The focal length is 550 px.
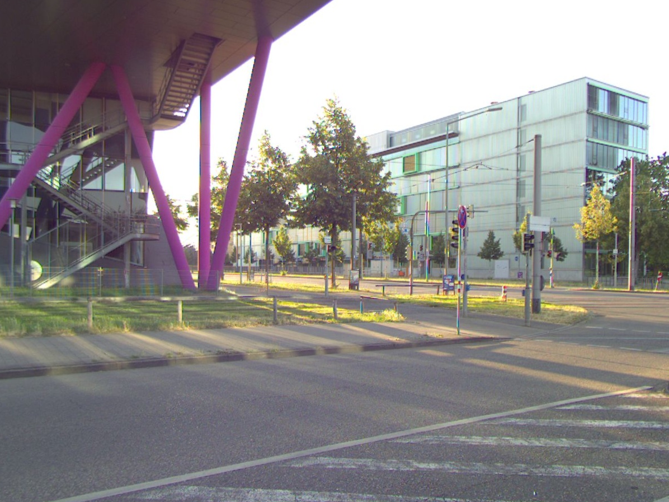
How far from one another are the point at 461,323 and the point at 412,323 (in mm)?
2233

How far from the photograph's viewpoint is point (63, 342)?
10.1 metres

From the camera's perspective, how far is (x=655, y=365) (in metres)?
9.53

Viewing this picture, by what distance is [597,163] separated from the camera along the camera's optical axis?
7832 centimetres

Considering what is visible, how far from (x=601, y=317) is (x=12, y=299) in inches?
842

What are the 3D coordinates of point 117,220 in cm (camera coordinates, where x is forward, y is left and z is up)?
(3043, 1227, 165)

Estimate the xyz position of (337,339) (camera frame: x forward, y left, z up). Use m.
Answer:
(11.79, -0.05, -1.84)

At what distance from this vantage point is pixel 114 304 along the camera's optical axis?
747 inches

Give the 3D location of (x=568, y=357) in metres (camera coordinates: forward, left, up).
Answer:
(10.35, -4.28, -1.89)

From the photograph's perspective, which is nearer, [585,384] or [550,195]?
[585,384]

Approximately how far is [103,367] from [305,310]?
1069 centimetres

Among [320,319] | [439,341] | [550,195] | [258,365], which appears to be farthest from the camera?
[550,195]

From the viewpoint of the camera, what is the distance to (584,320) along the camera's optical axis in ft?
59.6

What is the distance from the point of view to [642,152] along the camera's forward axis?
72.5 metres

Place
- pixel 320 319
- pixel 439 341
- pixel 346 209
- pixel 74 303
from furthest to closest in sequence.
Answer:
pixel 346 209 → pixel 74 303 → pixel 320 319 → pixel 439 341

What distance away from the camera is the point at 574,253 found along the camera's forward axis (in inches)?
3008

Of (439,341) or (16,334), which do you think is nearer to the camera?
(16,334)

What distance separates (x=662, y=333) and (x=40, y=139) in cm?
2779

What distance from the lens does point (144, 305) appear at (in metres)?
19.4

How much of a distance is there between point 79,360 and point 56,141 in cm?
2533

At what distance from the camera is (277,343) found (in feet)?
35.8

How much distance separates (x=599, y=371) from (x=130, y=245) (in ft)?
104

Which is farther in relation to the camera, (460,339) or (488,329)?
(488,329)
